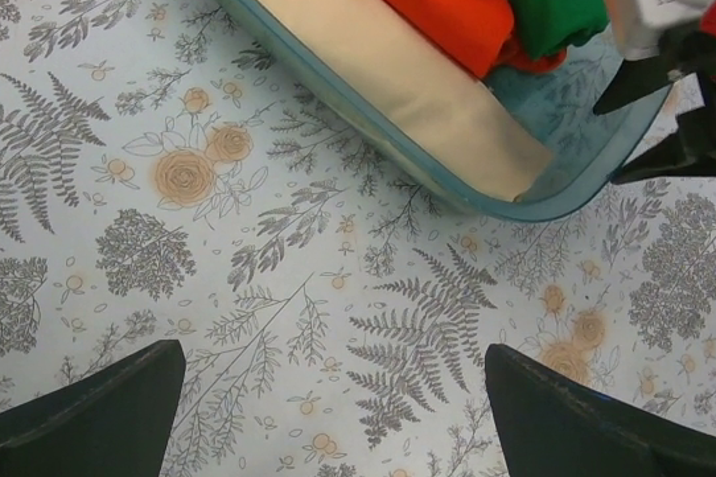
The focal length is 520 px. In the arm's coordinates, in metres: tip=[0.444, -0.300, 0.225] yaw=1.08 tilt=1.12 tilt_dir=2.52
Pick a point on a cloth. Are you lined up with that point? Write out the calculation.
Cloth: at (556, 5)
Going straight down, the gripper lands at: (256, 384)
Gap right in the picture ≈ 0.170 m
Gap up in the picture ≈ 0.236 m
Picture right, in the arm's axes = (cos(yaw), sin(yaw)) = (cos(1.08), sin(1.08)) = (0.471, 0.882)
Picture up, in the arm's axes = (-sin(yaw), cos(yaw)) = (-0.882, 0.471)
Move = gap right × picture right + gap up × picture up = 0.170 × (0.471, 0.882) + 0.236 × (-0.882, 0.471) = (-0.128, 0.261) m
Goal = tip + move = (0.444, -0.300) + (-0.128, 0.261) = (0.316, -0.039) m
Length of the move = √((-0.128)² + 0.261²) = 0.291 m
Lined up (within 0.02 m)? 0.291 ≥ 0.02, so no
